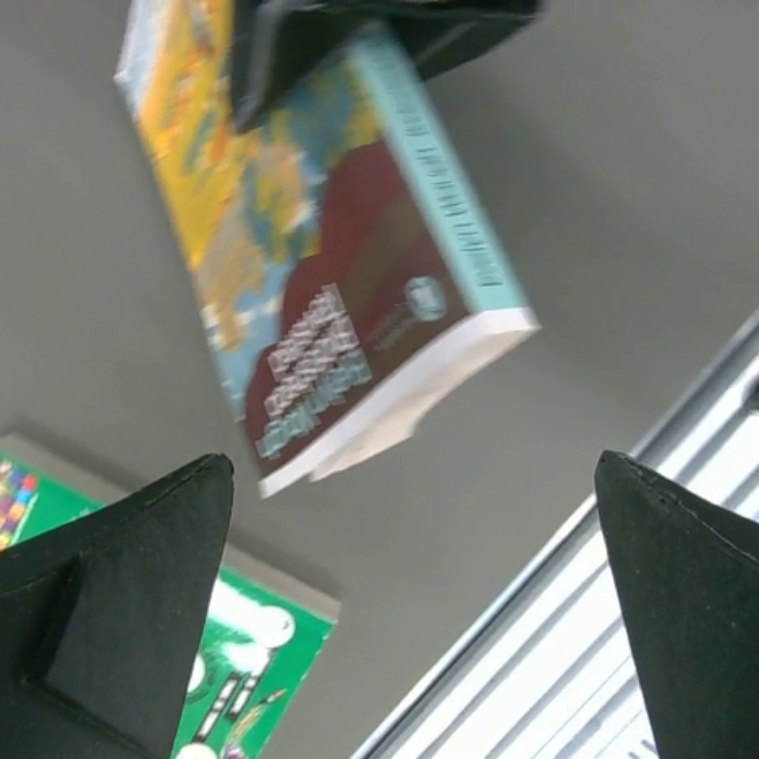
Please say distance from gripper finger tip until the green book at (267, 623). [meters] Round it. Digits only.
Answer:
0.22
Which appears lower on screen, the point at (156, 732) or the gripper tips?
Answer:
the point at (156, 732)
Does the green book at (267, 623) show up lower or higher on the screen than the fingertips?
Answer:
lower
